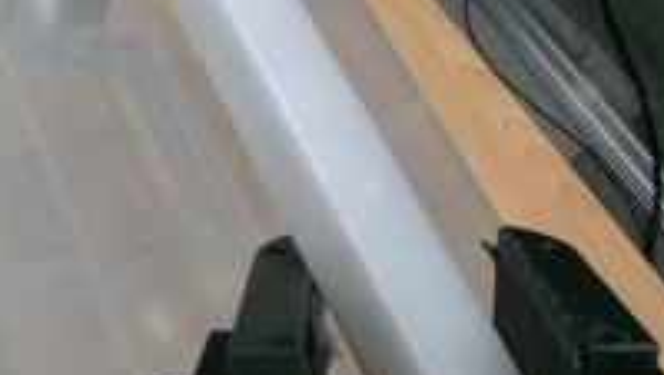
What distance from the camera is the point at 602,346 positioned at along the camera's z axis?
0.239 ft

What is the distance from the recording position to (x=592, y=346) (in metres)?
0.073

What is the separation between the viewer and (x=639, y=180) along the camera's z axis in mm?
1204

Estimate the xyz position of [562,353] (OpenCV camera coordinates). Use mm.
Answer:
(25, 18, 76)

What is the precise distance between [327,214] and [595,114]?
1259 millimetres

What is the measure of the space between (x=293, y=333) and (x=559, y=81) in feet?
4.216

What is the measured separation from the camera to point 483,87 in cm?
42.2

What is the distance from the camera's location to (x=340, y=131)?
0.098m

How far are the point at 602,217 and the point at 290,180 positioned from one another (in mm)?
340

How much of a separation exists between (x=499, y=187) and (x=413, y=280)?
31.3 centimetres

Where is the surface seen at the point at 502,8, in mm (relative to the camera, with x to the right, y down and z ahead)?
(316, -328, 1344)

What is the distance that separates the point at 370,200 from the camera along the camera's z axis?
0.093 metres

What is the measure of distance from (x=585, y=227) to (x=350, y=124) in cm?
32.4

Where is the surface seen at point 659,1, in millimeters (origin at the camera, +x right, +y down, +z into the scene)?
(643, -364, 1423)

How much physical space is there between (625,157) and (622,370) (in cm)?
124.5

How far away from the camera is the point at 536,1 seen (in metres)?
1.367

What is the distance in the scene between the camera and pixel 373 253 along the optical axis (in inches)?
3.53

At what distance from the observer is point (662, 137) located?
1.272 m
